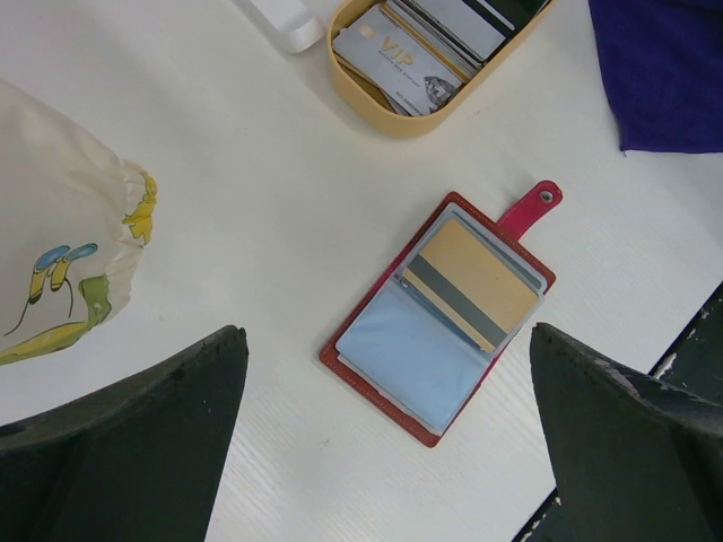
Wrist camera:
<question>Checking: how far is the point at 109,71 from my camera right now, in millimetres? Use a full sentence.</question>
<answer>The point at 109,71 has a depth from the camera of 354 mm.</answer>
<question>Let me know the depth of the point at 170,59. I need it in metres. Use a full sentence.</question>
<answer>Looking through the camera, the point at 170,59 is about 0.359 m away.</answer>
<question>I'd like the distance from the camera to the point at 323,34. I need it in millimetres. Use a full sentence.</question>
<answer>The camera is separated from the point at 323,34 by 349 mm.</answer>
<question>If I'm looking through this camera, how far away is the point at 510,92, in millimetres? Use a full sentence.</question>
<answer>The point at 510,92 appears at a camera distance of 381 mm.</answer>
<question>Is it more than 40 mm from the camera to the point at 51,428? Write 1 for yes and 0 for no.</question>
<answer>1</answer>
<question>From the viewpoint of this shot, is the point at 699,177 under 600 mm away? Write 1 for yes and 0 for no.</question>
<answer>1</answer>
